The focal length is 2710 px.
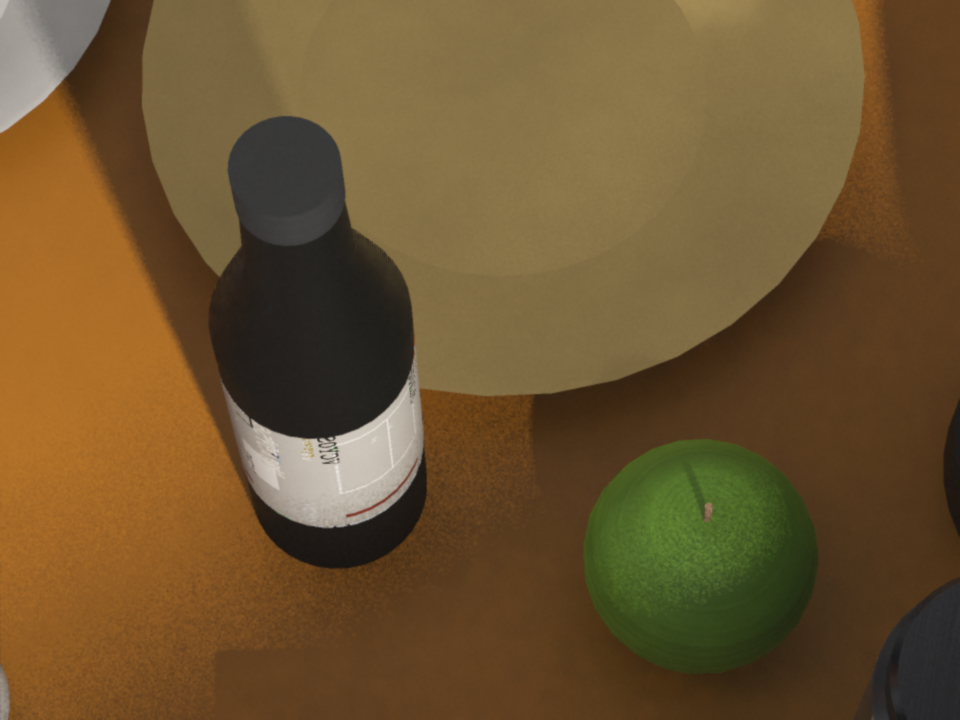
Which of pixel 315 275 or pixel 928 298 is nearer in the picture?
pixel 315 275

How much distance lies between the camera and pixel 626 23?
99.0 cm

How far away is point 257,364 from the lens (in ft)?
2.547

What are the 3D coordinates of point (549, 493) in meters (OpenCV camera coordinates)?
(0.024, 0.045, 0.920)

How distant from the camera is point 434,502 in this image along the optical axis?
0.920m

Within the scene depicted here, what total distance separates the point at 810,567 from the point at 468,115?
0.223 meters

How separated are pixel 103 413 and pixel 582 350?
16.7cm

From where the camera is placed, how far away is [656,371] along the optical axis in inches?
36.93

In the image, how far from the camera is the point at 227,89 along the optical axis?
972 mm

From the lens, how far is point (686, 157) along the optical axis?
0.967 m

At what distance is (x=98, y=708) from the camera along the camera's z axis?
89.2 centimetres

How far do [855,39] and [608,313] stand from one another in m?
0.136

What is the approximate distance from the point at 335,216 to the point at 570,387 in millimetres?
207

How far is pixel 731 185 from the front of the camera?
95.7cm

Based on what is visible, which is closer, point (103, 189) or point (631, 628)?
point (631, 628)

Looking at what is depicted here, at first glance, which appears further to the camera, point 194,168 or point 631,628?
point 194,168

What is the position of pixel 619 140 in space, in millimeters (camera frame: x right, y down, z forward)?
(50, -79, 971)
